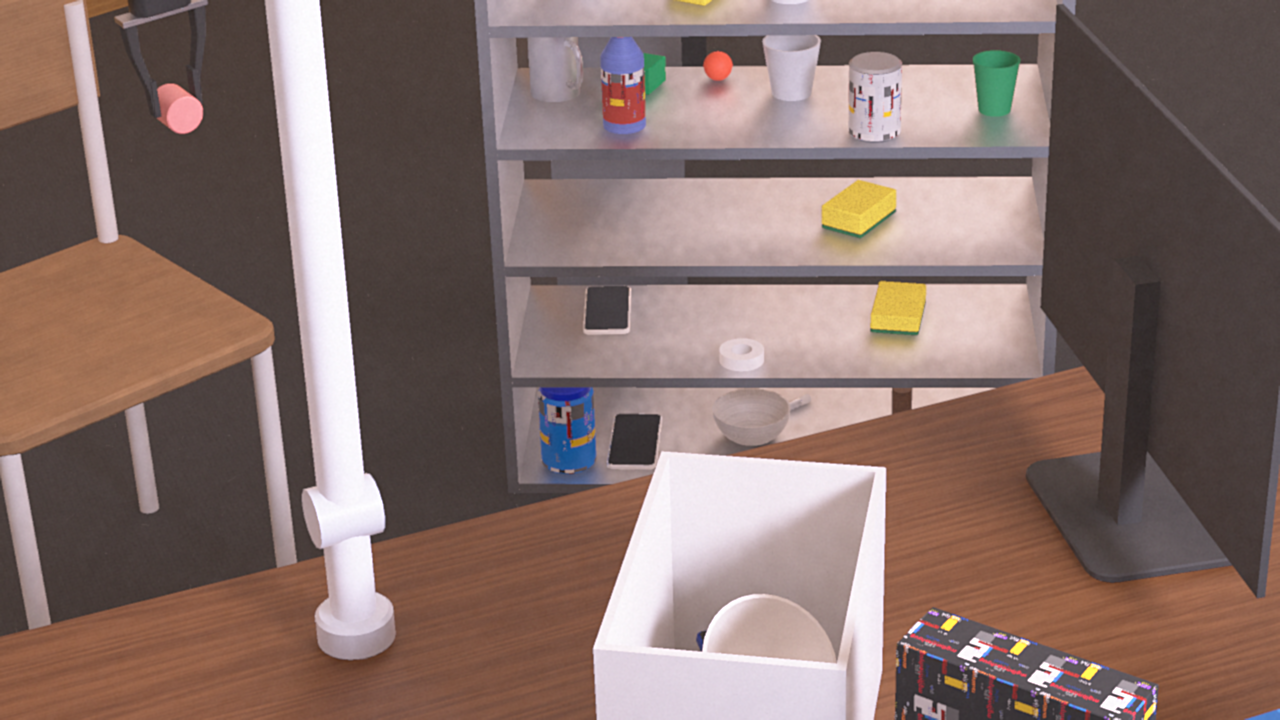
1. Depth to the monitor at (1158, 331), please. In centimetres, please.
Around 238 cm
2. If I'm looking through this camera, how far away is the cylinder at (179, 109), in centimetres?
Around 254 cm
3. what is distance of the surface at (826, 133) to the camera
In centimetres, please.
Around 354 cm
